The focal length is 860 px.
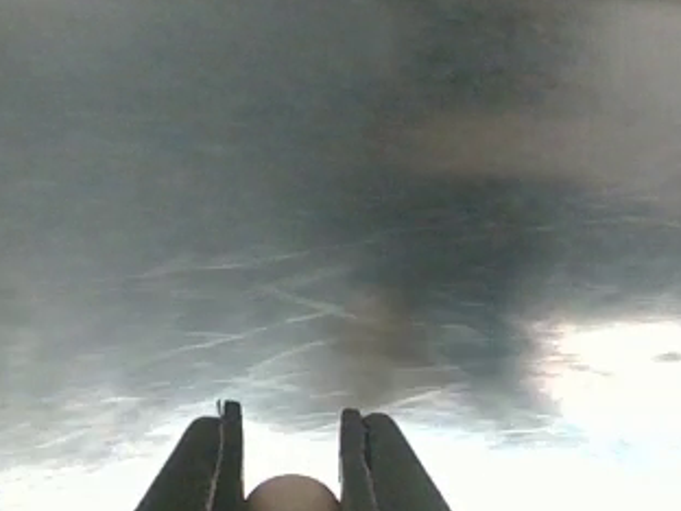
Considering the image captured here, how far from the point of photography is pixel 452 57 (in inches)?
4.51

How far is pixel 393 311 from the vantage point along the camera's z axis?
0.12 meters

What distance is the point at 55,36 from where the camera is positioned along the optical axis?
12.3cm

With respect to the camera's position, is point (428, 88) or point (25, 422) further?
point (25, 422)

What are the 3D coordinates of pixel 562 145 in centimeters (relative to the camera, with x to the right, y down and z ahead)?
(2.9, -1.5, 11.5)

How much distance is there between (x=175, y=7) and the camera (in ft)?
0.39

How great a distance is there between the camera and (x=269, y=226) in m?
0.12

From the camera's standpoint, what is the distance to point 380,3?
0.376ft

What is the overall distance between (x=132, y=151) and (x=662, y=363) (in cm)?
7.9

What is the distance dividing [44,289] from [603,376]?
0.08 meters

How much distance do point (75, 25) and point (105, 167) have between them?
22mm

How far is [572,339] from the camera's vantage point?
12.0cm

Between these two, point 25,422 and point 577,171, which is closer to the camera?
point 577,171

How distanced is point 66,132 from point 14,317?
0.03m

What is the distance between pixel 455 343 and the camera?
0.404 feet

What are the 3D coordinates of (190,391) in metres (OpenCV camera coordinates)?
(-0.023, 0.021, 0.132)

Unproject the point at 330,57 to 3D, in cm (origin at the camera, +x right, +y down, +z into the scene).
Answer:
(-0.1, -2.8, 11.7)

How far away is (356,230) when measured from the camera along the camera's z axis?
0.12 metres

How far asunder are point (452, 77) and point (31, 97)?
0.208ft
